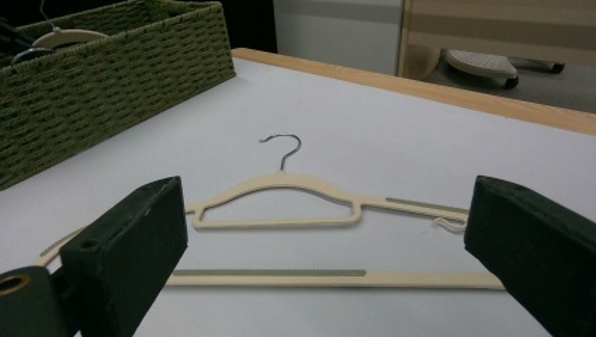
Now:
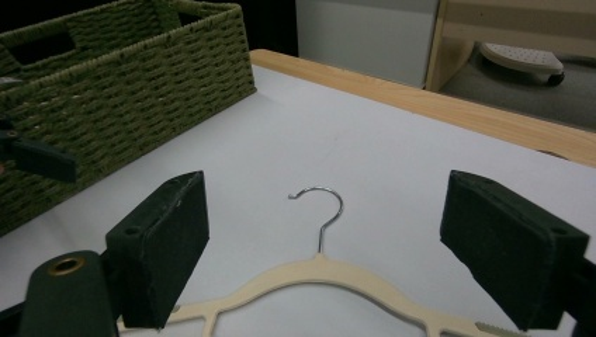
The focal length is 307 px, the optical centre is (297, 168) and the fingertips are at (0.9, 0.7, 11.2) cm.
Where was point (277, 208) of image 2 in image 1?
[250, 148]
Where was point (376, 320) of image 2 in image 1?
[319, 205]
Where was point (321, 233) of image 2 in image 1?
[283, 160]
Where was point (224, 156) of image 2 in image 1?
[207, 120]
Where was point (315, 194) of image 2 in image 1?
[280, 138]
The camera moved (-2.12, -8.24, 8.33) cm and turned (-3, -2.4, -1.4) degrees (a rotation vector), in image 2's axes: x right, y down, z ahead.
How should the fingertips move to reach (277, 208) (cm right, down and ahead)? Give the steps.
Match in image 1: (250, 148)
Lens distortion: small
Corrected for the turn = (250, 148) rotated by (3, 2.4, 1.4) degrees = (264, 131)
Parallax in y = 131 − 208 = -77 px
Pixels from centre = 131 − 168 = -37 px
Depth = (focal length × move down − pixels from centre × move ahead) ÷ parallax = (307 × (-8.24) − (-37) × 8.33) ÷ (-77) = (-2529.68 − (-308.21)) ÷ (-77) = -2221.47 ÷ (-77) = 28.9 cm
Right of the camera = (x − centre x) × depth ÷ focal length = (277 − 297) × 28.9 ÷ 307 = -1.9 cm
Down from the camera = (y − centre y) × depth ÷ focal length = (208 − 168) × 28.9 ÷ 307 = 3.8 cm
From the fingertips = (right, down, depth) − fingertips = (-1.9, 3.8, 28.9) − (0.9, 0.7, 11.2) = (-2.8, 3.1, 17.7) cm
Would the fingertips close on that exact spot? no
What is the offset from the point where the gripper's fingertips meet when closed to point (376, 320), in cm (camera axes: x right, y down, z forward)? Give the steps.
Match in image 1: (319, 205)
Lens distortion: small
Corrected for the turn = (319, 205) rotated by (3, 2.4, 1.4) degrees = (331, 190)
Parallax in y = 190 − 320 = -130 px
Pixels from centre = 190 − 168 = 22 px
Depth = (focal length × move down − pixels from centre × move ahead) ÷ parallax = (307 × (-8.24) − 22 × 8.33) ÷ (-130) = (-2529.68 − 183.26) ÷ (-130) = -2712.94 ÷ (-130) = 20.9 cm
Right of the camera ≈ 5.4 cm
Down from the camera ≈ 10.6 cm
From the fingertips = (right, down, depth) − fingertips = (5.4, 10.6, 20.9) − (0.9, 0.7, 11.2) = (4.5, 9.9, 9.7) cm
Would the fingertips close on that exact spot? no
